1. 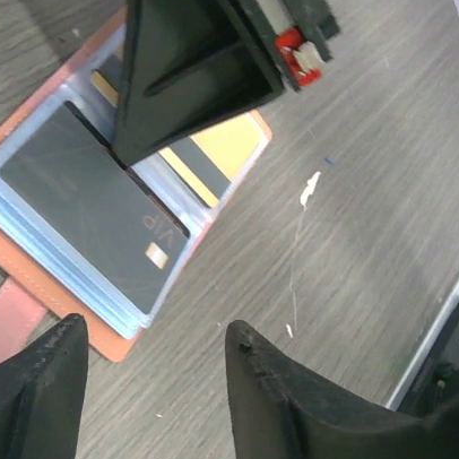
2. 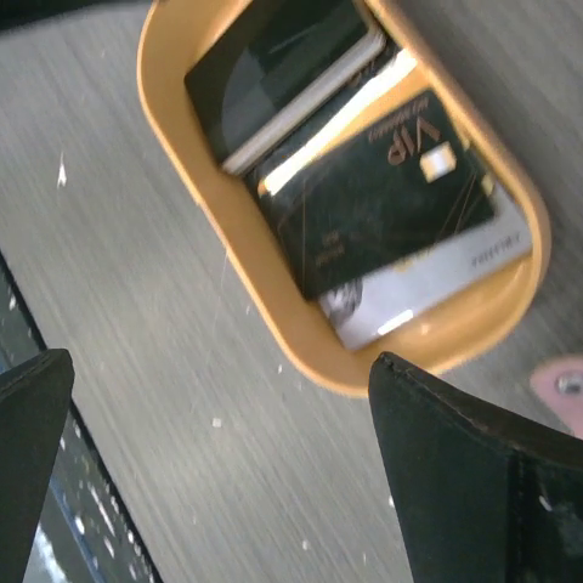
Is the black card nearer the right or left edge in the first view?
left
